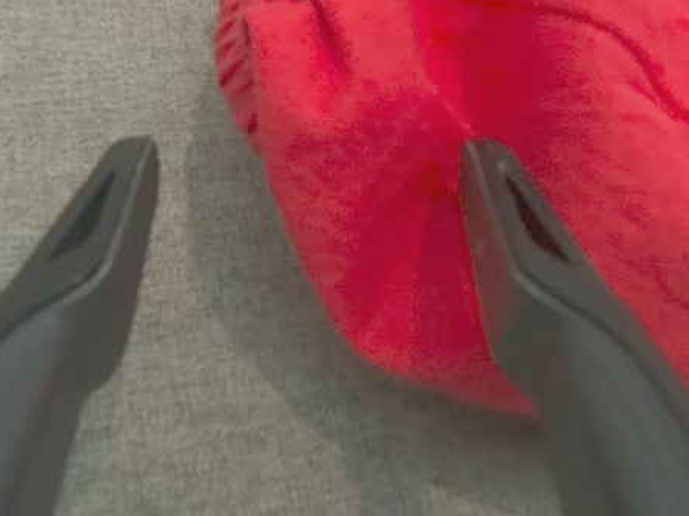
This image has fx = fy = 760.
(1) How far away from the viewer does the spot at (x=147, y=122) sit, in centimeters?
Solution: 14.5 cm
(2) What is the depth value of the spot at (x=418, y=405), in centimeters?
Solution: 13.6 cm
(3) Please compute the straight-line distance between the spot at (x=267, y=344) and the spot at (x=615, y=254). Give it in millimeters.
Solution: 59 mm
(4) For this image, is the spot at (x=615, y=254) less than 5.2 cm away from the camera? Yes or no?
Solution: no
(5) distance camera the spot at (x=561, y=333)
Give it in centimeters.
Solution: 7.9 cm
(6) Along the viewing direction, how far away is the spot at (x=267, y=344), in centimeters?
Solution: 13.3 cm
